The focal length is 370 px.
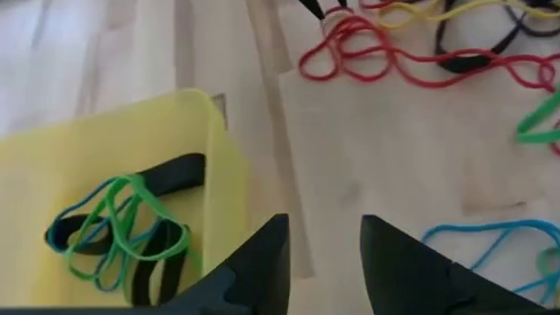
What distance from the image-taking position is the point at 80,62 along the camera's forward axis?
14.65 inches

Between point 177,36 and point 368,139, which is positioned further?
point 177,36

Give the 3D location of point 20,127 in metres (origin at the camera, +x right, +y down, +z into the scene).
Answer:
(-0.243, -0.028, 0.353)

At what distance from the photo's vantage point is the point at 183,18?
355 mm

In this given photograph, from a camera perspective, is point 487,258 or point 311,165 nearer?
point 487,258

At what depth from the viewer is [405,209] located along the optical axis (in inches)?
8.32

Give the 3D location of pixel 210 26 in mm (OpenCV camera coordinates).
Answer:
(-62, -117, 338)

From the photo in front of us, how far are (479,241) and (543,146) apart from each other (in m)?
0.068

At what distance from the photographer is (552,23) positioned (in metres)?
0.236

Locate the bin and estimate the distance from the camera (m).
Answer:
(61, 174), 0.280 m

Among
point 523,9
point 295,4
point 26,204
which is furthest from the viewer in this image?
point 295,4

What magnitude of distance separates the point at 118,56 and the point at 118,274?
212mm

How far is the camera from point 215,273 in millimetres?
70

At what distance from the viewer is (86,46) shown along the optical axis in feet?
1.252

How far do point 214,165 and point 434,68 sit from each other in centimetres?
16.3

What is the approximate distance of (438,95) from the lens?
0.780 feet

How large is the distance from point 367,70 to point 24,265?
0.284 m

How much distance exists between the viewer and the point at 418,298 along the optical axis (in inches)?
2.64
